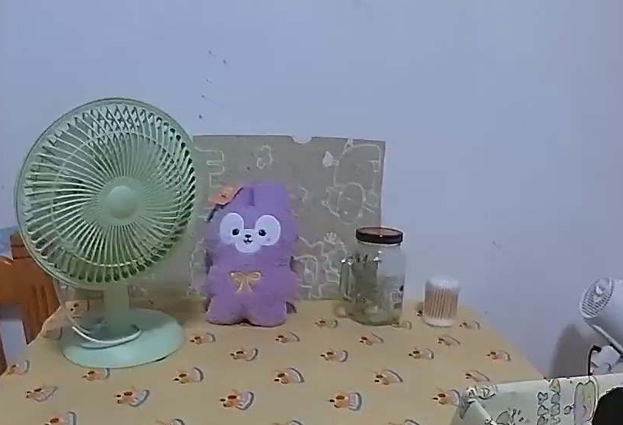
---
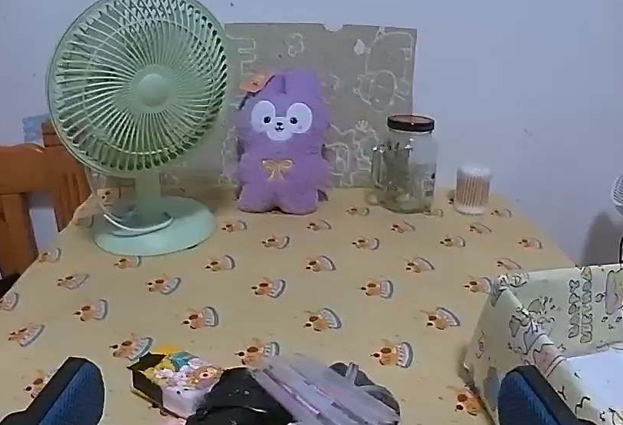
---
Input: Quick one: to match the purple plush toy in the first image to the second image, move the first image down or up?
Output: up
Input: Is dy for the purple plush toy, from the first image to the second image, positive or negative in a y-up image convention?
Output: positive
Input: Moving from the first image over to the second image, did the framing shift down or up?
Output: down
